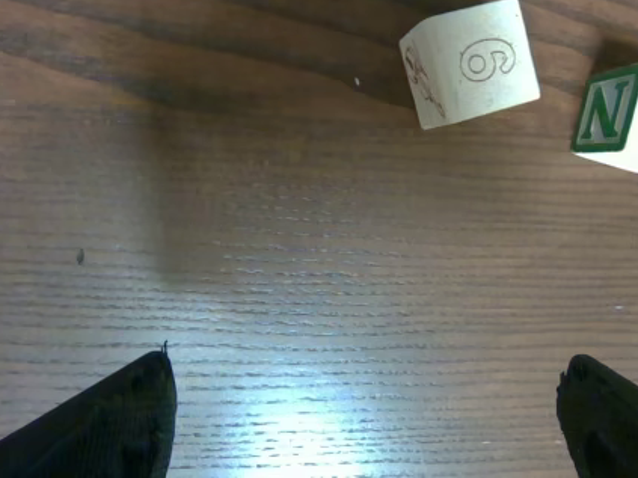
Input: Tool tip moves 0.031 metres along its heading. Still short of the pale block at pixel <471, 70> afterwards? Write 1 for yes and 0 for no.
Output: 1
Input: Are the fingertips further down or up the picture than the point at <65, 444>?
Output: up
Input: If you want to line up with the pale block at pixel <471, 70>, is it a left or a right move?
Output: right
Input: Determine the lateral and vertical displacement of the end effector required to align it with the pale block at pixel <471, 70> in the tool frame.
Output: 0.030 metres right / 0.046 metres up
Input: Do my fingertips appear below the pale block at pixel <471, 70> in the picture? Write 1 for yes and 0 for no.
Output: 1
